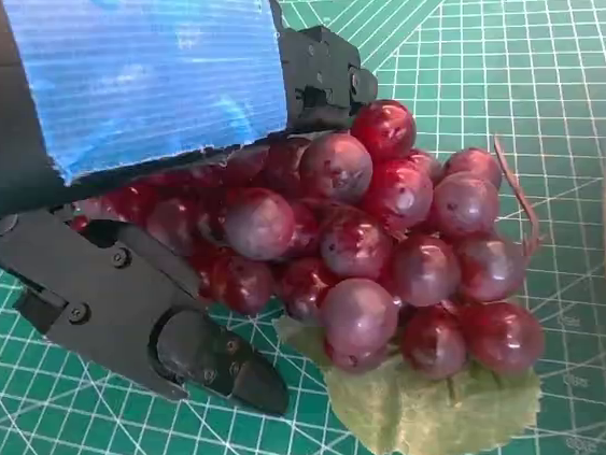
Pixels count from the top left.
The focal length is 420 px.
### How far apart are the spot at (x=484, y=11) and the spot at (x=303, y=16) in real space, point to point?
~98 mm

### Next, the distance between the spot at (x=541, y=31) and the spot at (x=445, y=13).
~47 mm

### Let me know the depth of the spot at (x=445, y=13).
~219 mm

